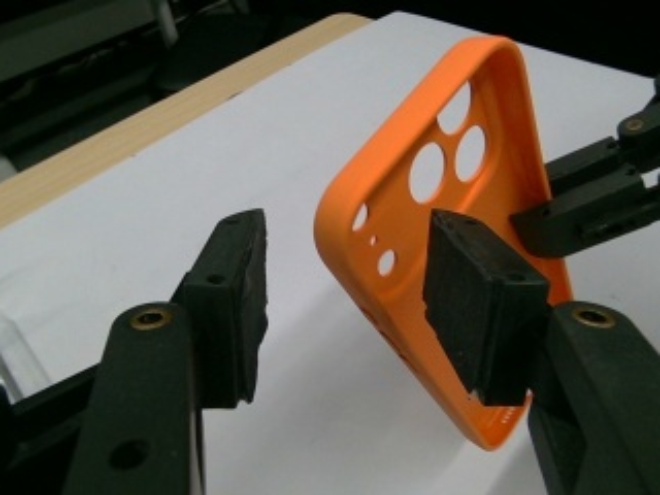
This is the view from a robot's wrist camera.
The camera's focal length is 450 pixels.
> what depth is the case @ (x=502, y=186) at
0.149 meters
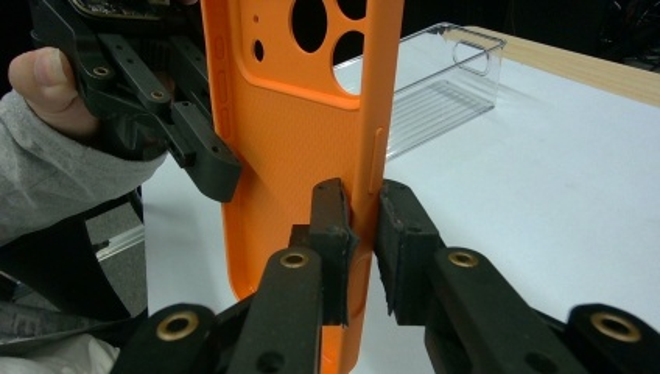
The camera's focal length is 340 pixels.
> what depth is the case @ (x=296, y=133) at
0.118 meters
